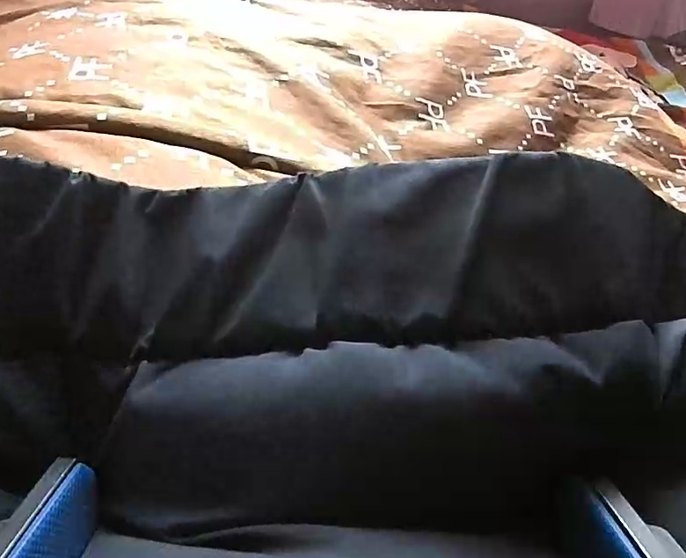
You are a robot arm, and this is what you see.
### Camera distance of the spot at pixel (294, 524)?
The depth is 107 mm.

### What's the depth to the spot at pixel (600, 246)?
Looks like 118 mm.

### Tell me the distance between the spot at pixel (625, 272) and the spot at pixel (394, 546).
I get 83 mm.

### How much distance lies between the spot at pixel (218, 377) and the spot at pixel (680, 18), point to point?
Just about 1619 mm.

### Which one is more in the foreground, the spot at pixel (680, 18) or the spot at pixel (218, 377)?
Looks like the spot at pixel (218, 377).

### what is distance of the spot at pixel (625, 272) to the camera
Its depth is about 118 mm.

### Is the spot at pixel (394, 546) more than 190 mm from where the picture was taken?
no

### From the camera, how far is the spot at pixel (486, 304)?
115 mm, roughly.

